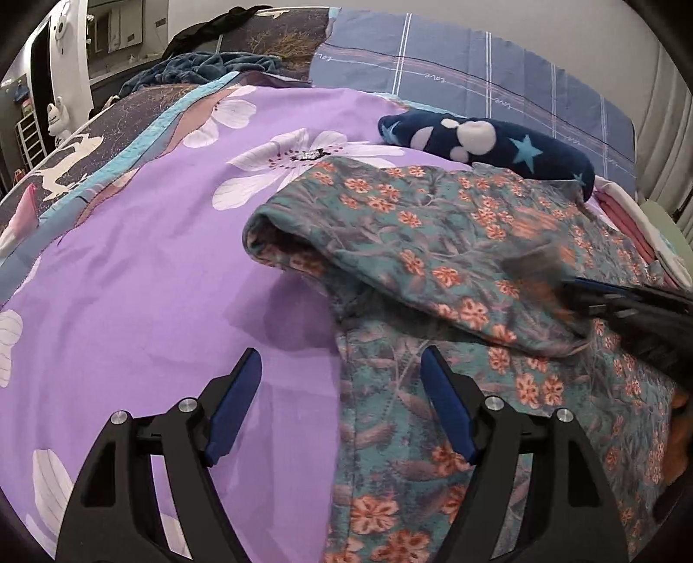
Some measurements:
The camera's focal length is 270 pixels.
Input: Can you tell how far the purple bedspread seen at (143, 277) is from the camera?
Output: 16.6 cm
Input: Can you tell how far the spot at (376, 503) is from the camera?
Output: 7.7 cm
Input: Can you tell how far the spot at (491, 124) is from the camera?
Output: 30.5 cm
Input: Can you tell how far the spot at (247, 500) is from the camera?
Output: 8.4 cm
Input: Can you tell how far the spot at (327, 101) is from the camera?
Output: 45.5 cm
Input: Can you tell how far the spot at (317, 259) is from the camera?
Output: 13.6 cm
